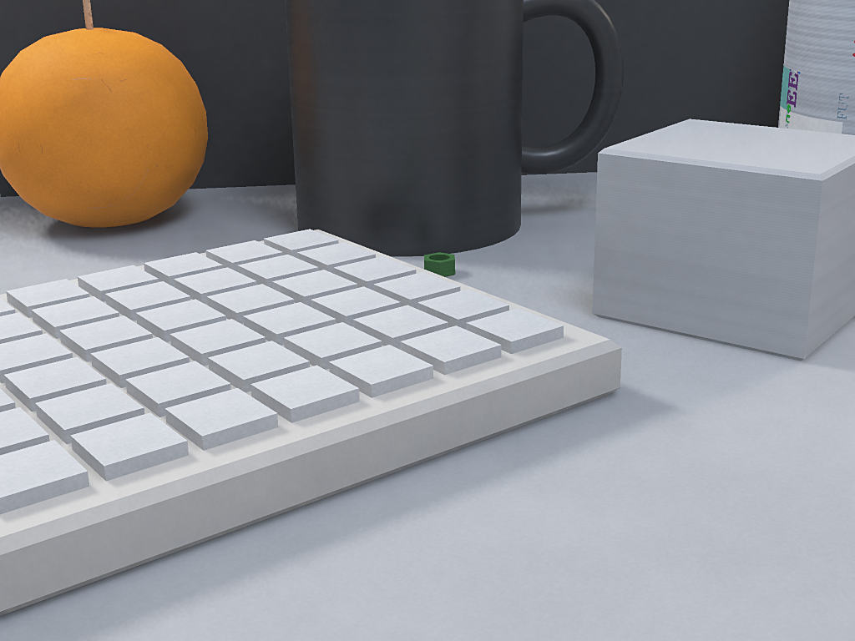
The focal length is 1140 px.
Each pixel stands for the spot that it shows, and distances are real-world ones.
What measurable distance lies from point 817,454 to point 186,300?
0.15 m

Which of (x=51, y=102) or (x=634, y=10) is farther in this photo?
(x=634, y=10)

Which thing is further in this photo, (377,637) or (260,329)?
(260,329)

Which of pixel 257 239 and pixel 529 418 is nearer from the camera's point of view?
pixel 529 418

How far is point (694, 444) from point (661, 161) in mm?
83

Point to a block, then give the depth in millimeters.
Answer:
[728, 234], 285 millimeters

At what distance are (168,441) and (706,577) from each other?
0.324 ft

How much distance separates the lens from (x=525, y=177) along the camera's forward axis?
48.3 cm

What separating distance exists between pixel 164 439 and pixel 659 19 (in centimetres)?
33.2

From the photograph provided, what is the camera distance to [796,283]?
27.8 cm

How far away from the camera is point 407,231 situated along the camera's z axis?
37.3 cm

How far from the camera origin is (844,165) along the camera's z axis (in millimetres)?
280

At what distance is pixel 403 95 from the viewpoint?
35.8cm

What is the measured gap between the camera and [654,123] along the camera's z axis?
485mm

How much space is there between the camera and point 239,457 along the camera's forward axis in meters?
0.21

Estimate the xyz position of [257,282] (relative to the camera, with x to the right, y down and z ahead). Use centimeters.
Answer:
(-4.5, -1.0, 30.4)

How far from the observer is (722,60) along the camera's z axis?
479 millimetres

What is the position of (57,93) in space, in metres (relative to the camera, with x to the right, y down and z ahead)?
(-0.122, -0.075, 0.376)
